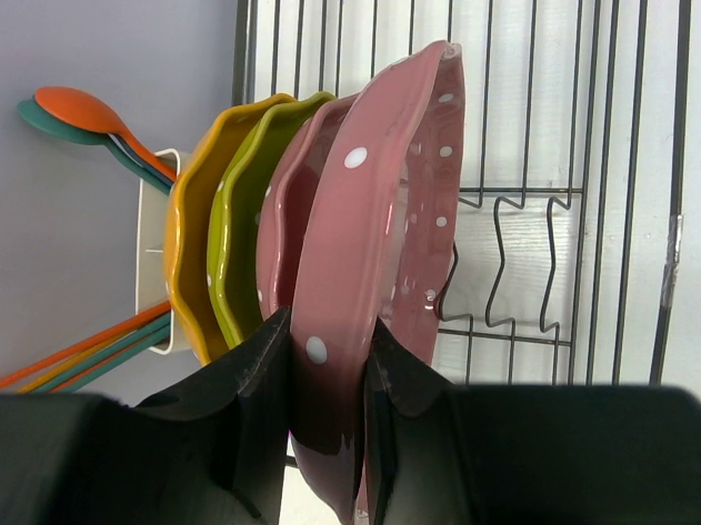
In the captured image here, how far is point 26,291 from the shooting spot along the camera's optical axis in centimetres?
24.8

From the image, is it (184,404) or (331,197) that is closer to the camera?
(184,404)

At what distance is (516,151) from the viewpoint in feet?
1.10

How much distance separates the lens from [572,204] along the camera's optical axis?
32.5 centimetres

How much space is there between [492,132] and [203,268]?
0.810 ft

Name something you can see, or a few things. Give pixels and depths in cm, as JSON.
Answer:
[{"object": "yellow-green plate", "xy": [240, 215], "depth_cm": 20.8}, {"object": "orange plate", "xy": [188, 250], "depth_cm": 21.4}, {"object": "pink plate", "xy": [283, 204], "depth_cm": 19.3}, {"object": "white holder", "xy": [151, 262], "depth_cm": 29.0}]

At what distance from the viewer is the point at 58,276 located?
0.27 m

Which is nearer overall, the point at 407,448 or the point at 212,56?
the point at 407,448

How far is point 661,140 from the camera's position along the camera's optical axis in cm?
30.7

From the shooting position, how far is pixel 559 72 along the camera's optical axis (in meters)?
0.33

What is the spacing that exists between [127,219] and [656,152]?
384 mm

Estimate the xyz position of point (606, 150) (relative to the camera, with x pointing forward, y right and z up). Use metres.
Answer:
(0.316, 0.186, 0.082)

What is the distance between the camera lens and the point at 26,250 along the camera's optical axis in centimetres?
24.7

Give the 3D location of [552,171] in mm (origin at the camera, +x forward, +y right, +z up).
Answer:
(328, 152, 69)

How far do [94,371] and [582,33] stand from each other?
410 millimetres

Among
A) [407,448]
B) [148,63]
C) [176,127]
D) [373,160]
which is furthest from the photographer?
[176,127]

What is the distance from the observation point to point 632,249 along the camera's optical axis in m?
0.31

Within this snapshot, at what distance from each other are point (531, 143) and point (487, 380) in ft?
0.61
